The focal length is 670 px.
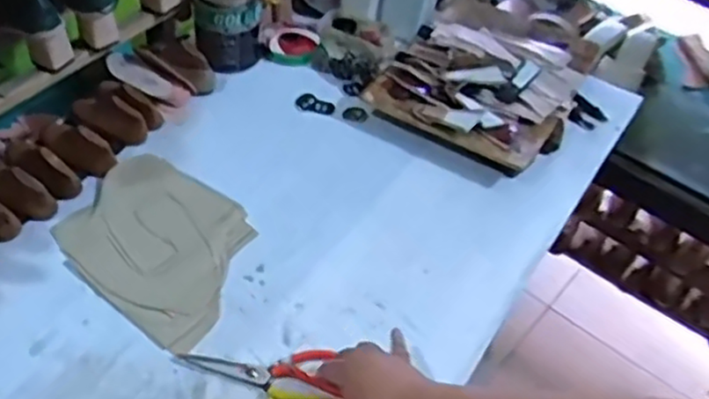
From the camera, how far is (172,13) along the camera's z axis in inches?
41.40

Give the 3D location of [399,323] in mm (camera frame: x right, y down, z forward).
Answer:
(52, 153, 834)

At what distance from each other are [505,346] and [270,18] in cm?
104.9

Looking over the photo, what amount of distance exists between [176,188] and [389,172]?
0.314 m

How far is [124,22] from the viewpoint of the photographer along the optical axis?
1.037 meters

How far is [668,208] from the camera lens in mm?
1291

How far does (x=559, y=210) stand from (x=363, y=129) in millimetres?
302

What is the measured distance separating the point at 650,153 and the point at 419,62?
0.504 m

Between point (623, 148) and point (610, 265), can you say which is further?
point (610, 265)

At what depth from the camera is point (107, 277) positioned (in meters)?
0.799

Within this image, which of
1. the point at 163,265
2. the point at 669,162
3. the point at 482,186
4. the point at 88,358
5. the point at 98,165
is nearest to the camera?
the point at 88,358

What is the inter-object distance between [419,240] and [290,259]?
6.61 inches

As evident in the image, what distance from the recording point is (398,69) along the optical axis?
1.059 meters

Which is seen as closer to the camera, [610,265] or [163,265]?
[163,265]

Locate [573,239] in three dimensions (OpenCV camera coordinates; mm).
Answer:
(480, 93, 1617)

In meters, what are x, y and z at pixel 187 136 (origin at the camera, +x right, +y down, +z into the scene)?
(-0.256, -0.096, 1.003)

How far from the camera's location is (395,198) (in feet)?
3.260

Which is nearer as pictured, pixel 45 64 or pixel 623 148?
pixel 45 64

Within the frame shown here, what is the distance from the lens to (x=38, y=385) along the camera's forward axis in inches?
27.19

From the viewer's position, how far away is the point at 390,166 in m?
1.016

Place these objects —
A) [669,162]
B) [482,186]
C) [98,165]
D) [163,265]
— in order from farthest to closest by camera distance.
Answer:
[669,162], [482,186], [98,165], [163,265]

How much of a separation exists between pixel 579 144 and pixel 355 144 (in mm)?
342

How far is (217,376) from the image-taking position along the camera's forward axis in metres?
0.731
